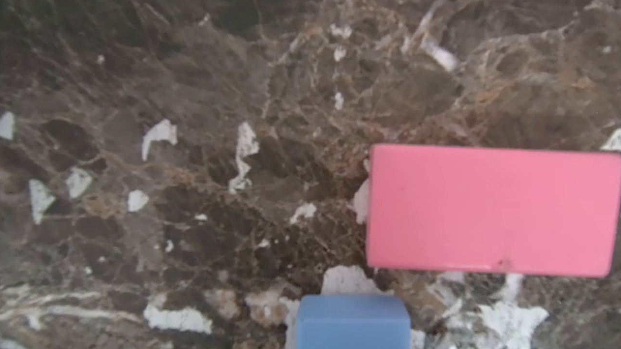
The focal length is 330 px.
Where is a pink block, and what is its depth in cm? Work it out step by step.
Position in the image: (492, 211)
Endpoints: (367, 205), (619, 215)
Size in the image = √((619 - 367)² + (215 - 205)²) = 252 px
Actual size ≈ 6.1 cm
Depth = focal length · actual size / size in the image = 330 · 6.1 / 252 = 8.0 cm
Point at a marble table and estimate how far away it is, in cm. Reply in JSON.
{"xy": [98, 71], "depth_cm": 8.9}
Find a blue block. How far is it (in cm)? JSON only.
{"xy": [353, 343], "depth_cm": 7.9}
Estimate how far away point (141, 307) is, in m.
0.10
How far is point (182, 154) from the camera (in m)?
0.09
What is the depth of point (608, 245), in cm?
7.9
